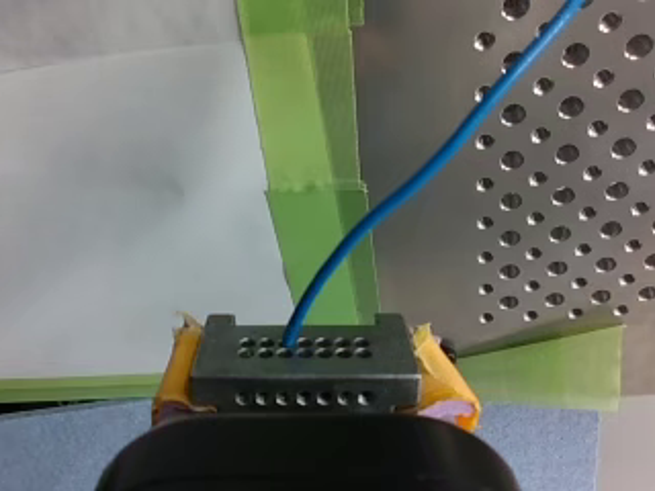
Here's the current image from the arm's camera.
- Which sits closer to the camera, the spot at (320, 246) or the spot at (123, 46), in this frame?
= spot at (123, 46)
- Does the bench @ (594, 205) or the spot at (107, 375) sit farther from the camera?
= spot at (107, 375)
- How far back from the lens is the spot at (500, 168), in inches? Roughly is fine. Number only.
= 10
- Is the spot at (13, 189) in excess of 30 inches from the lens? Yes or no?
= no
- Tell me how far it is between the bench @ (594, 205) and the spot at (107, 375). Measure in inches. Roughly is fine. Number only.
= 11
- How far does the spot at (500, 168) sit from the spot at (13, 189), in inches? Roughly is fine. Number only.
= 9
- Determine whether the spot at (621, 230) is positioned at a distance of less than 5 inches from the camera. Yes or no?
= no
